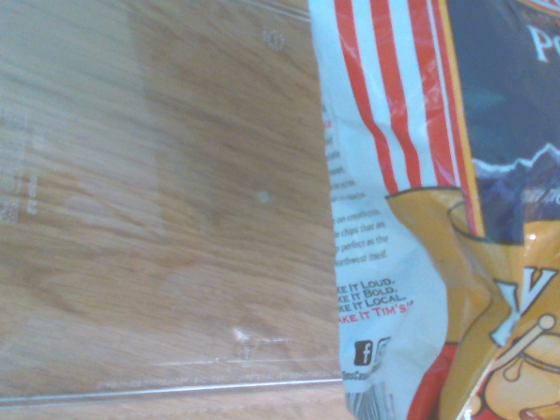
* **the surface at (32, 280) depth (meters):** 0.169
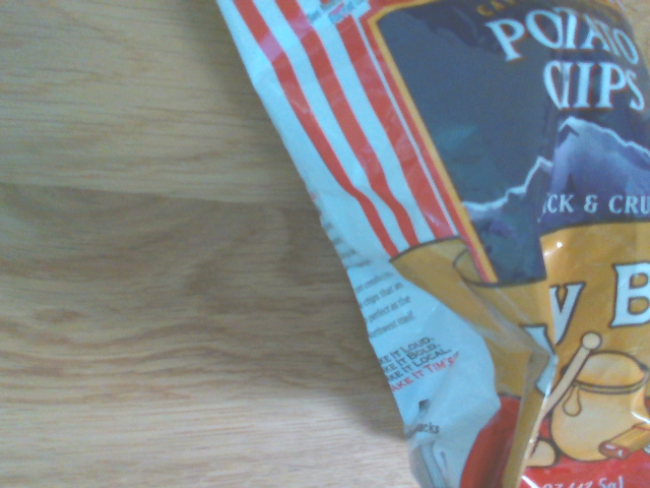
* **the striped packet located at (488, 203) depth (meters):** 0.109
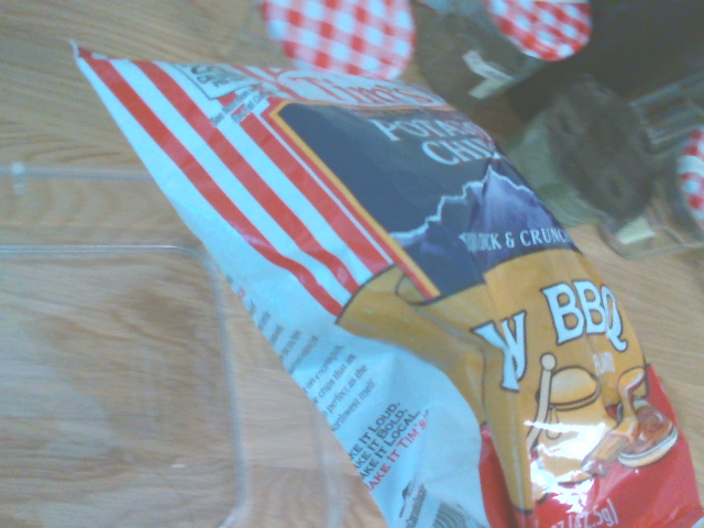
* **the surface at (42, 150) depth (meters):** 0.327
